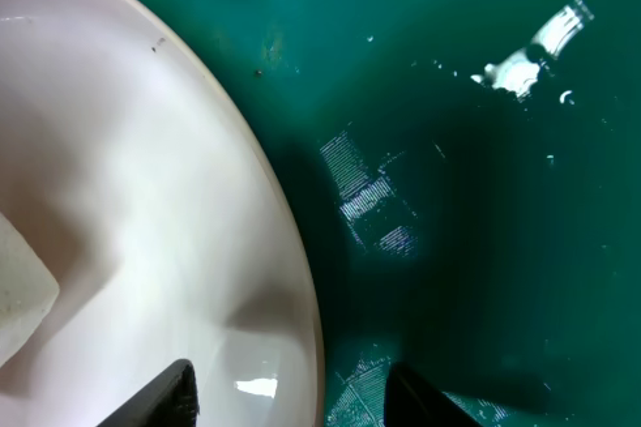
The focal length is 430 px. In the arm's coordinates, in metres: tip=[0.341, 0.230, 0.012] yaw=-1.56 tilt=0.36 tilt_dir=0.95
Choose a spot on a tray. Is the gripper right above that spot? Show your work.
Tray: pixel (501, 231)
Spot straight below the gripper: (304, 354)
Error right in the picture ≈ 0.042 m
Error up in the picture ≈ 0.035 m
Picture right, in the arm's axes = (cos(yaw), sin(yaw)) = (cos(-1.56), sin(-1.56)) = (0.011, -1.000)
Picture up, in the arm's axes = (-sin(yaw), cos(yaw)) = (1.000, 0.011)
Move = error right · picture right + error up · picture up = 0.042 · (0.011, -1.000) + 0.035 · (1.000, 0.011) = (0.035, -0.042) m
New position = tip + move = (0.341, 0.230) + (0.035, -0.042) = (0.376, 0.188) m
Length of the move = √(0.035² + (-0.042)²) = 0.055 m
Lined up (within 0.02 m)? 0.055 ≥ 0.02, so no
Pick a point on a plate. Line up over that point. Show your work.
Plate: pixel (136, 166)
Spot straight below the gripper: (304, 354)
Error right in the picture ≈ -0.050 m
Error up in the picture ≈ 0.046 m
Picture right, in the arm's axes = (cos(yaw), sin(yaw)) = (cos(-1.56), sin(-1.56)) = (0.011, -1.000)
Picture up, in the arm's axes = (-sin(yaw), cos(yaw)) = (1.000, 0.011)
Move = error right · picture right + error up · picture up = -0.050 · (0.011, -1.000) + 0.046 · (1.000, 0.011) = (0.045, 0.051) m
New position = tip + move = (0.341, 0.230) + (0.045, 0.051) = (0.386, 0.281) m
Length of the move = √(0.045² + 0.051²) = 0.068 m
Lined up before the move (within 0.02 m)? 0.068 ≥ 0.02, so no
